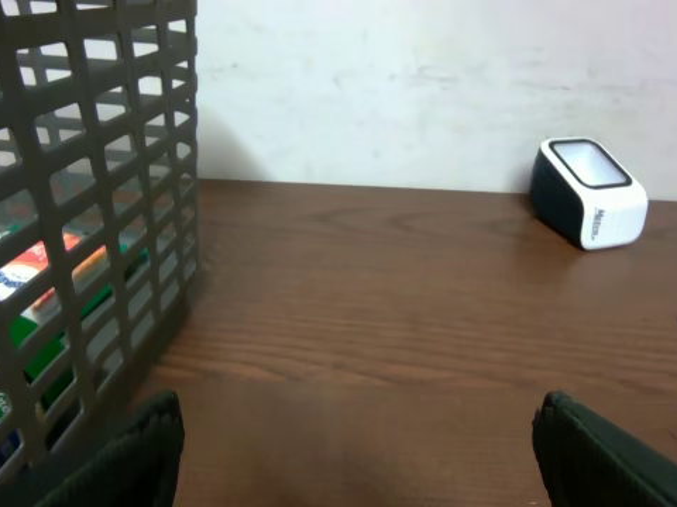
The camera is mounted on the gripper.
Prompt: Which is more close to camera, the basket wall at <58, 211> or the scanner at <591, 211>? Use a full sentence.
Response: Of the two, the basket wall at <58, 211> and the scanner at <591, 211>, the one nearest the camera is the basket wall.

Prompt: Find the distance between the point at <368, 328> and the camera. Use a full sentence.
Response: From the viewpoint of this photo, the point at <368, 328> is 0.368 metres away.

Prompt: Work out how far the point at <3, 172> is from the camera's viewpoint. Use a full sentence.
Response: The range from the camera to the point at <3, 172> is 0.160 metres.

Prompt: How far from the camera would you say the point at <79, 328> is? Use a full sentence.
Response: The range from the camera to the point at <79, 328> is 0.224 metres.

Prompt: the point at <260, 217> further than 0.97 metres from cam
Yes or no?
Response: no

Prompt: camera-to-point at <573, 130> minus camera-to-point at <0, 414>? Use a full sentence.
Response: Depth-wise, the point at <573, 130> exceeds the point at <0, 414> by 0.374 metres.

